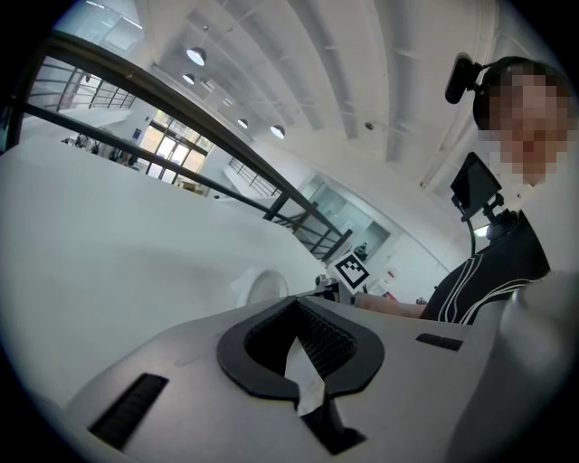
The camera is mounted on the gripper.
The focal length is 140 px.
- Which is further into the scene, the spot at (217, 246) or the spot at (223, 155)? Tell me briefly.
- Probably the spot at (223, 155).
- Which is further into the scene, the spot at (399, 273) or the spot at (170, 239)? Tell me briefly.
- Probably the spot at (399, 273).
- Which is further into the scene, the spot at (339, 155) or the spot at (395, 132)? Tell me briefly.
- Probably the spot at (339, 155).
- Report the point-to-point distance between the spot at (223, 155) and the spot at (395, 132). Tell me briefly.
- Close to 8.16 m.
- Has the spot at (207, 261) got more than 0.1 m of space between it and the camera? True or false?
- true
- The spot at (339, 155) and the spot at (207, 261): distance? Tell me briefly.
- Roughly 5.84 m in a straight line.
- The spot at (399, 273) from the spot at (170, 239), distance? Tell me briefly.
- It comes to 4.59 m.
